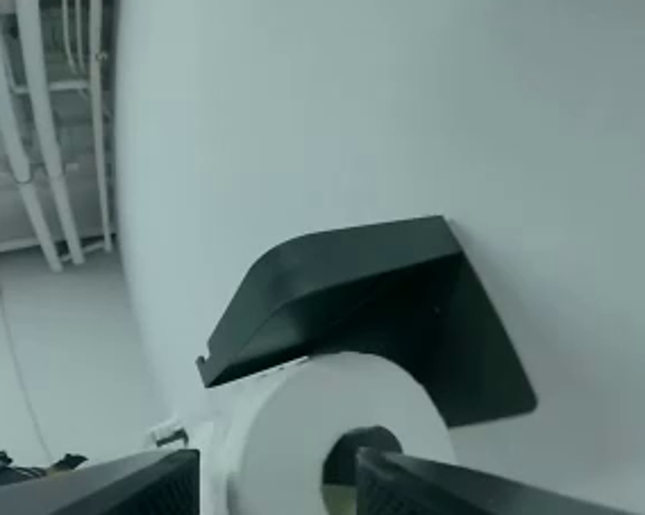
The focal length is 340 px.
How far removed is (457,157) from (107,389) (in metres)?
2.297

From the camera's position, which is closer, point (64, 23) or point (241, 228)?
point (241, 228)

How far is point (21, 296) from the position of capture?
1.838m

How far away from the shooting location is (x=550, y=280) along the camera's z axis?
126mm

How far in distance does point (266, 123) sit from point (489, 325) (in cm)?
22.6

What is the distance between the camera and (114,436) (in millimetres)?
1636

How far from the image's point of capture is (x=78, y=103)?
1448mm

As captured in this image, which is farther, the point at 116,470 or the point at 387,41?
the point at 387,41

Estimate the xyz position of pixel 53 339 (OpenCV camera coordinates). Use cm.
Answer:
(-174.6, 52.7, 179.1)

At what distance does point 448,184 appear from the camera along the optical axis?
0.514 feet

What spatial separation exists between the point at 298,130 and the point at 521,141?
15.6 cm

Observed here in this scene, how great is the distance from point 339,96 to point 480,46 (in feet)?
0.302

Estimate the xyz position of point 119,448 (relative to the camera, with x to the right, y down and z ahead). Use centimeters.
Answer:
(-116.3, 112.2, 161.2)

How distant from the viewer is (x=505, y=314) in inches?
5.65

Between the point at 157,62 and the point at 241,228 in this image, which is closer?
the point at 241,228

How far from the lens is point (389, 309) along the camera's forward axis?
195mm

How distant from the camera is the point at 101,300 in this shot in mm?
2070
